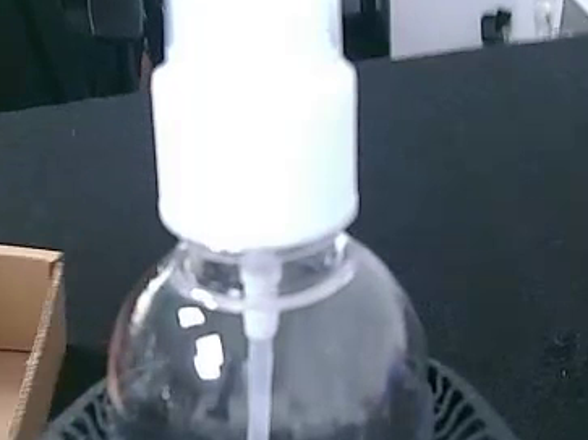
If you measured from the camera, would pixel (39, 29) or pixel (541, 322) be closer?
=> Pixel (541, 322).
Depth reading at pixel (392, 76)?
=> 410mm.
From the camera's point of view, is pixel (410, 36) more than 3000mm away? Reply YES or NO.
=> NO.
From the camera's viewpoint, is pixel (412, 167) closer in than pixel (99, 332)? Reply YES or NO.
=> NO.
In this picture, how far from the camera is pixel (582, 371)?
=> 248mm.
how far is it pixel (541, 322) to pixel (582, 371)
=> 24mm.
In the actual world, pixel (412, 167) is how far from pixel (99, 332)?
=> 158mm.
